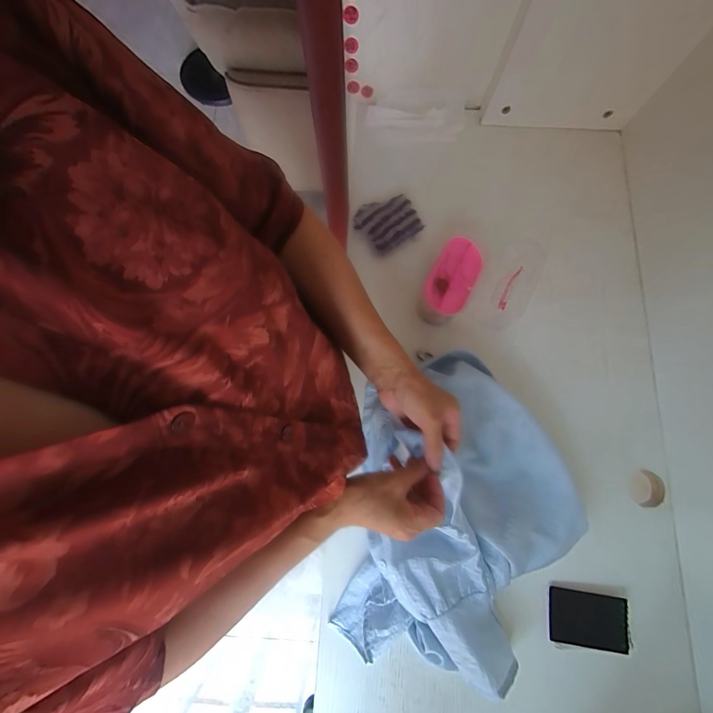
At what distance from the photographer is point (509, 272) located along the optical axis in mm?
489

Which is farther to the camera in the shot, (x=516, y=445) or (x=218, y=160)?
(x=516, y=445)

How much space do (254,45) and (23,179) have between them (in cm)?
100.0

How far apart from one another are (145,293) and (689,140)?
979 millimetres

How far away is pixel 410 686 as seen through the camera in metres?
0.44

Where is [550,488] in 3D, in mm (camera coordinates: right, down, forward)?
(278, 190, 461)

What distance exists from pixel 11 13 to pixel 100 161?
0.06 m

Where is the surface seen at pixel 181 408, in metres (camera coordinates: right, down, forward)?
(-0.098, 0.029, 0.179)

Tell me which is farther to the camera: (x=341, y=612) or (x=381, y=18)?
(x=381, y=18)

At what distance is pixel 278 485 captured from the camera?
23.6 centimetres

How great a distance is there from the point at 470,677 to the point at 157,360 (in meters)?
0.54

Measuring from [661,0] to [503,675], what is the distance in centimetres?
96.8

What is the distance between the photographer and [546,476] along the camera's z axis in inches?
18.31

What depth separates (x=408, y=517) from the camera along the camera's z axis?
309mm

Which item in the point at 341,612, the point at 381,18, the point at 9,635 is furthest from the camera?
the point at 381,18

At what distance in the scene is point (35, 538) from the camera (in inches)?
5.04

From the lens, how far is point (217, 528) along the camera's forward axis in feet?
0.64

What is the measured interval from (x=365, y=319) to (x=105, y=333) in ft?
0.76

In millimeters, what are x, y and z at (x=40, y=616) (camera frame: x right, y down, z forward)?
(-133, 109, 134)

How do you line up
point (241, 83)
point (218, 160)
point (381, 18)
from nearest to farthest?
point (218, 160), point (381, 18), point (241, 83)

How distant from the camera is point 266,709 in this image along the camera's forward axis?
51.70 inches

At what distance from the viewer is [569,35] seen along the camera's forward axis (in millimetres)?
529

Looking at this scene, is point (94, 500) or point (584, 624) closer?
point (94, 500)
